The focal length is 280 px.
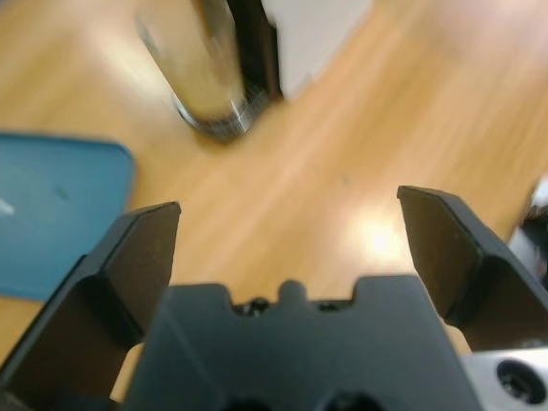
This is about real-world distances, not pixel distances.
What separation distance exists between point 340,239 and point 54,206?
12.00 inches

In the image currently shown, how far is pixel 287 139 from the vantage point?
326 millimetres

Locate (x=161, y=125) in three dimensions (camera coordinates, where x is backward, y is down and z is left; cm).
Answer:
(-34.1, -9.2, 13.0)

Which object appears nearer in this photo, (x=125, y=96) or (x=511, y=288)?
(x=511, y=288)

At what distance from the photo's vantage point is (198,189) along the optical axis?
31.3 cm

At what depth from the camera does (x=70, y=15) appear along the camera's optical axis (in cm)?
40.1

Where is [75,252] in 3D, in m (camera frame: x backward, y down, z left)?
(-0.296, 0.048, 0.202)

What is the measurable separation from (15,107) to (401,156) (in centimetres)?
46.1

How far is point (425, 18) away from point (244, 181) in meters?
0.323

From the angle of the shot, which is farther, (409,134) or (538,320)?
(409,134)

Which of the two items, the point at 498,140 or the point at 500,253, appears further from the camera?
the point at 498,140

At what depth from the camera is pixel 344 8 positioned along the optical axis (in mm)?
308

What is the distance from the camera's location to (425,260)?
0.320 ft

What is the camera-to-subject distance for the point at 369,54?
0.357m

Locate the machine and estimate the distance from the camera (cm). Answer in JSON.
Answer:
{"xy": [311, 15], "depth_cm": 26.5}

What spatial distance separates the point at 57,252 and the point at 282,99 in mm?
293

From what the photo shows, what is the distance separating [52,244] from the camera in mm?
300

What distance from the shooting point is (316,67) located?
33.5 cm
